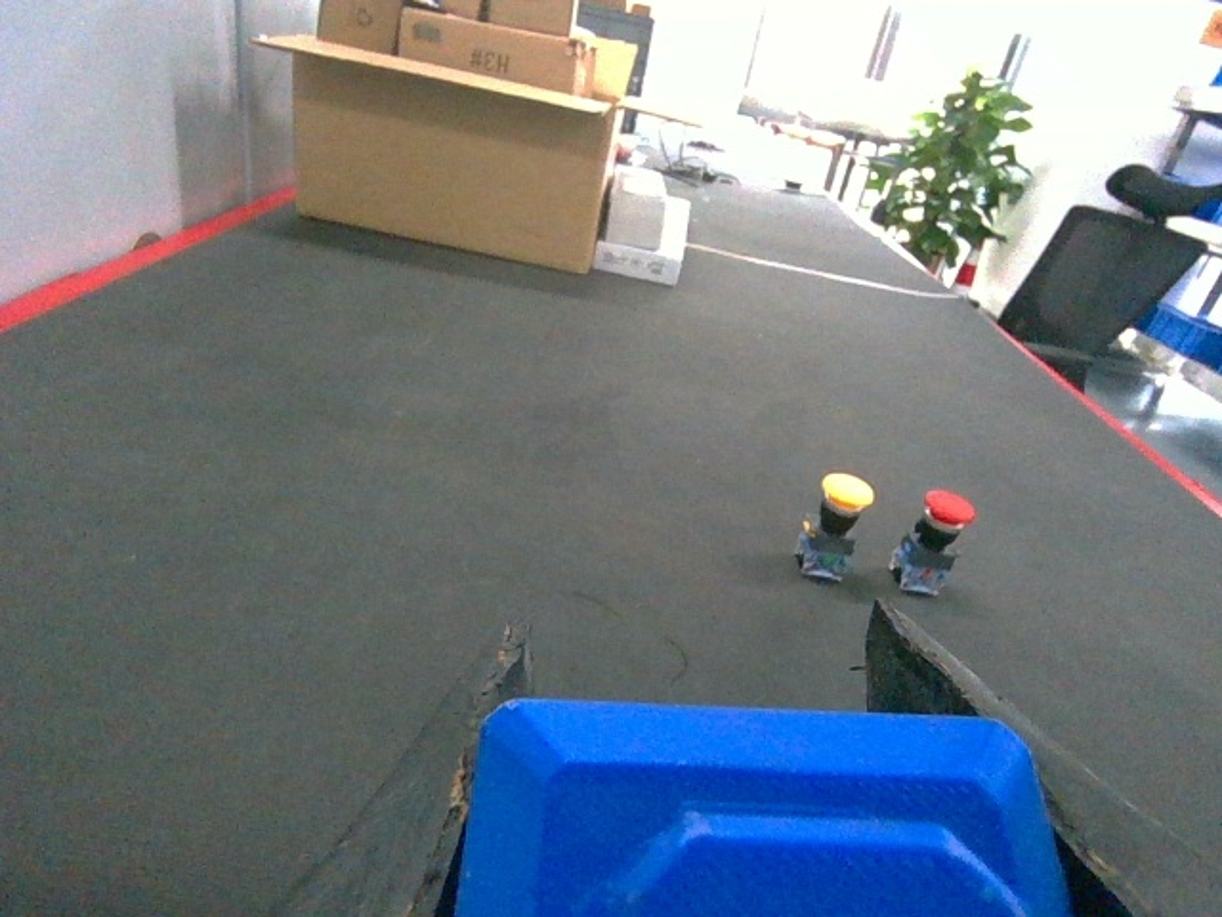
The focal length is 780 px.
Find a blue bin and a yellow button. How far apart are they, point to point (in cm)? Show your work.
Blue bin: at (638, 810), depth ≈ 5.8 cm
Yellow button: at (846, 491), depth ≈ 56.4 cm
Offset in the image plane ≈ 15.9 cm
Depth offset = 56.4 − 5.8 = 50.6 cm
Distance = √(offset in the image plane² + depth offset²) = √(15.9² + 50.6²) = 53.0 cm
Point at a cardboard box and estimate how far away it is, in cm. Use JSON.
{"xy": [531, 58], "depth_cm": 107.0}
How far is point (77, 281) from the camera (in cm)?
83.2
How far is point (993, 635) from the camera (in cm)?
57.9
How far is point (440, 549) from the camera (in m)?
0.547
